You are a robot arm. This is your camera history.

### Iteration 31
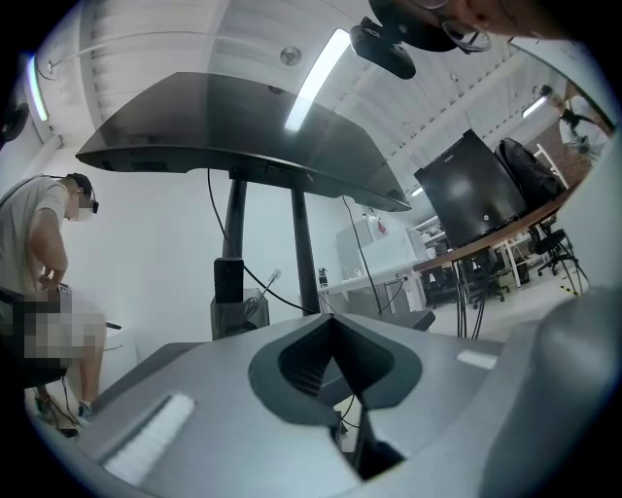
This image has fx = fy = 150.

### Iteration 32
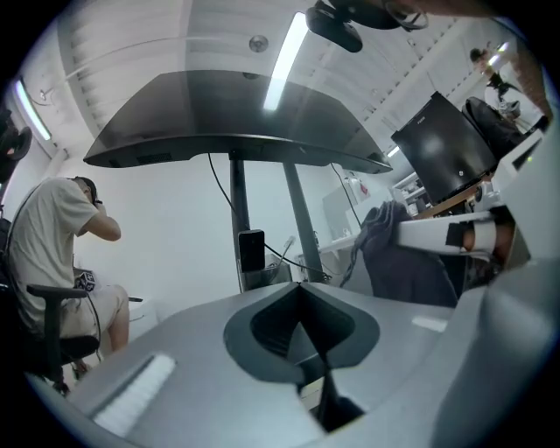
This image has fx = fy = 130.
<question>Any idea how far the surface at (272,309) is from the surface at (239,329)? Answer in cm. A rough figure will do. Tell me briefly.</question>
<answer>Just about 3 centimeters.</answer>
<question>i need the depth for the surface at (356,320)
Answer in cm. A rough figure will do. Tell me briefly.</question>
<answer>Close to 5 centimeters.</answer>
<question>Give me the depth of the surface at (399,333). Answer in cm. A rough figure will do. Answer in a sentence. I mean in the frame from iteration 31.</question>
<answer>I'd estimate 7 centimeters.</answer>
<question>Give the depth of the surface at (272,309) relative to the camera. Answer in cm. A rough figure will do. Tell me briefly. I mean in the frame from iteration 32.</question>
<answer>7 centimeters from the camera.</answer>
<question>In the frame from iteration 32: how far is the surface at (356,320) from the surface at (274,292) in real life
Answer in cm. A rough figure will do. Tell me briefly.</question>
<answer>Estimated: 5 centimeters.</answer>
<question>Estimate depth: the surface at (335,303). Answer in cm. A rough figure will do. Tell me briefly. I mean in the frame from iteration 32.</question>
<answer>Depth: 7 centimeters.</answer>
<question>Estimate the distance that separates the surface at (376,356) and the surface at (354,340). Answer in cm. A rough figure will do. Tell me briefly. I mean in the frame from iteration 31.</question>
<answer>About 2 centimeters, straight-line.</answer>
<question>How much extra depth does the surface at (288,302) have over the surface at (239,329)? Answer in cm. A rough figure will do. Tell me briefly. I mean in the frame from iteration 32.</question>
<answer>Around 4 centimeters deeper.</answer>
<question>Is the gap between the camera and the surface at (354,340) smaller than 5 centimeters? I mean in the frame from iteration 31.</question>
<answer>no</answer>
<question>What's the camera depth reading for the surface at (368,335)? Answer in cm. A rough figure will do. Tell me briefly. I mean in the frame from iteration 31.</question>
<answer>About 7 centimeters from the camera.</answer>
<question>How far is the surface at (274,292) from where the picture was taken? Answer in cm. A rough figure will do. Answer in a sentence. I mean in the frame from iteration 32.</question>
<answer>The camera is 8 centimeters from the surface at (274,292).</answer>
